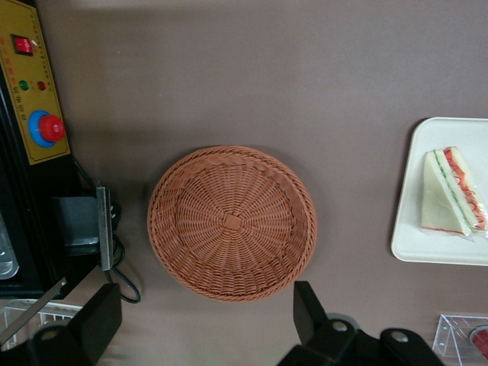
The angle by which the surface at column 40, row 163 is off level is 90°.
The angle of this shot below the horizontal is 72°.
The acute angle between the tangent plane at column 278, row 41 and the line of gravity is 90°.
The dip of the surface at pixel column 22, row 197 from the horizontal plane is 42°.
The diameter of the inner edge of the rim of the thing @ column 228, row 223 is 27.3 cm.
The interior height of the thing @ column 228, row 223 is 4.3 cm.
